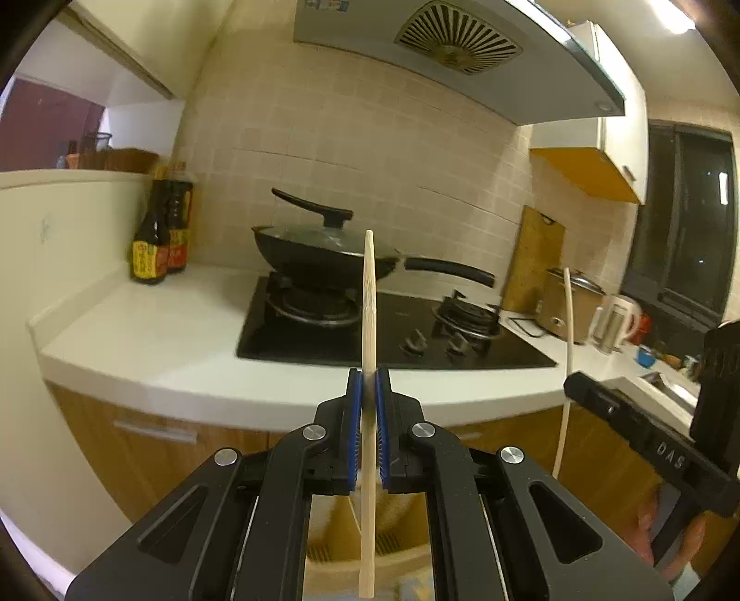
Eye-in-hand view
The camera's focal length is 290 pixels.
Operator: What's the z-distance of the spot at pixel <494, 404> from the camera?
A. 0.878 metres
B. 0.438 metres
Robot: B.
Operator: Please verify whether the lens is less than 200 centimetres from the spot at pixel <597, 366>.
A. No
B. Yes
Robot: B.
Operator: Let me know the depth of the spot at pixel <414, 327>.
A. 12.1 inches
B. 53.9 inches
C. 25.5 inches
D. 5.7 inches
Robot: C.
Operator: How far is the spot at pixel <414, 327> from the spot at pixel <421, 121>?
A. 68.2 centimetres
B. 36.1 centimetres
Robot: A.
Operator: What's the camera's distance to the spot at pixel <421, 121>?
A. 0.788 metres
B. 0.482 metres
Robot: A.
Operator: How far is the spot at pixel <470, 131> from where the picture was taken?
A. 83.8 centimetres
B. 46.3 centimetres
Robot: A.
